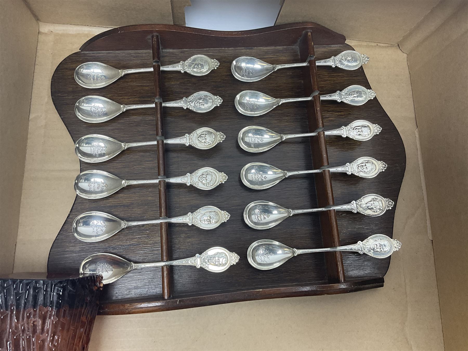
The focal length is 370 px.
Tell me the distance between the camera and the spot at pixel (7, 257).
The depth is 28.0 cm.

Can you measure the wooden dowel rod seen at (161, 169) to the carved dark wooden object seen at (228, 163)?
roughly 5.5 cm

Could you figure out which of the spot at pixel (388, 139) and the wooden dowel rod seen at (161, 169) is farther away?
The spot at pixel (388, 139) is further away.

